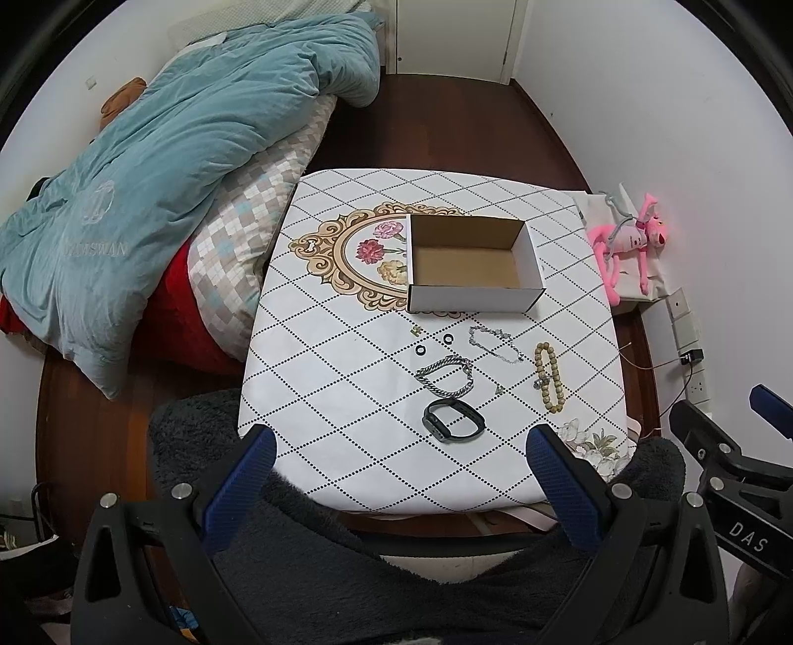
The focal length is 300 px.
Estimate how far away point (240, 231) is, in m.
0.442
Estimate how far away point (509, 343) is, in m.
0.404
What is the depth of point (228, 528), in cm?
6.6
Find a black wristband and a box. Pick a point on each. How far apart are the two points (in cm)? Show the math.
Black wristband: pixel (433, 424), depth ≈ 36.1 cm
Box: pixel (472, 263), depth ≈ 44.8 cm
Difference in the image plane ≈ 23.1 cm
Depth difference = 44.8 - 36.1 = 8.7 cm
Straight-line distance = √(difference in the image plane² + depth difference²) = √(23.1² + 8.7²) = 24.7 cm
